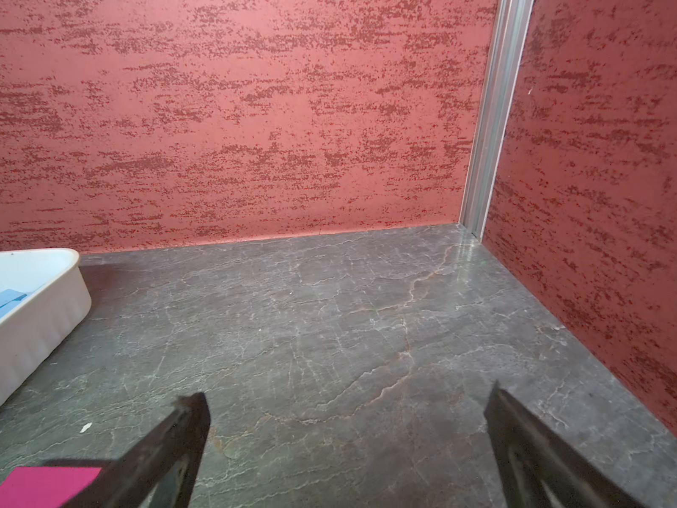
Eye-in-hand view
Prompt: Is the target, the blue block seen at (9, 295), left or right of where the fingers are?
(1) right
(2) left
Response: (2) left

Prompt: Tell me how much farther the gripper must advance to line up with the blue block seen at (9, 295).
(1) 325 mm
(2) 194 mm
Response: (2) 194 mm

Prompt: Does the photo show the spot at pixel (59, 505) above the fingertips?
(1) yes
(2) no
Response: (2) no

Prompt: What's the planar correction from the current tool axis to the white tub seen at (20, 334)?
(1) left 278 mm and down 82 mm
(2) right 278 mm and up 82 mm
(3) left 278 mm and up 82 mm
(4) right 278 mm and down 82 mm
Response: (1) left 278 mm and down 82 mm

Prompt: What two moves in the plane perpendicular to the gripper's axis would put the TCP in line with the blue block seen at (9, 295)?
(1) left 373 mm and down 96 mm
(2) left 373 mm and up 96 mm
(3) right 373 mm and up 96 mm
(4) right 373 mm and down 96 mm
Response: (1) left 373 mm and down 96 mm

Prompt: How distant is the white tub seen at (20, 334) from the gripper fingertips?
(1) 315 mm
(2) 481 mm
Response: (1) 315 mm

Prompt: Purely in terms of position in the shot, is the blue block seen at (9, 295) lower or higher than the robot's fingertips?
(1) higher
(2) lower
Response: (1) higher

